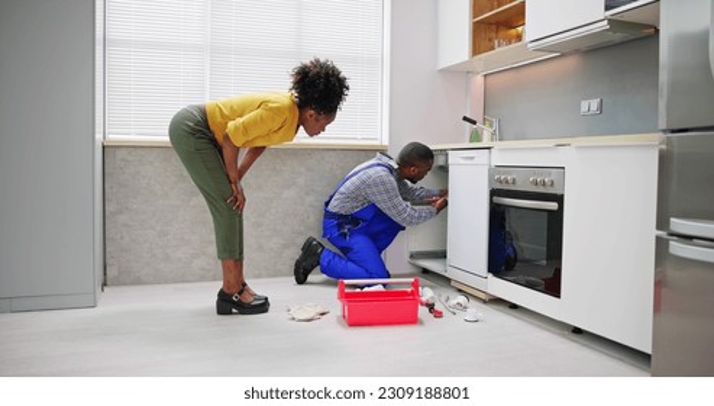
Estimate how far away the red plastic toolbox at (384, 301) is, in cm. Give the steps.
Opposite edges: (338, 300), (421, 298)
True size ≈ 36.8 cm
Apparent size = sqrt((421 - 338)^2 + (300 - 298)^2) = 83 px
Focal length ≈ 580 px
Distance from the camera = focal length * true size / apparent size = 580 * 36.8 / 83 = 257.2 cm
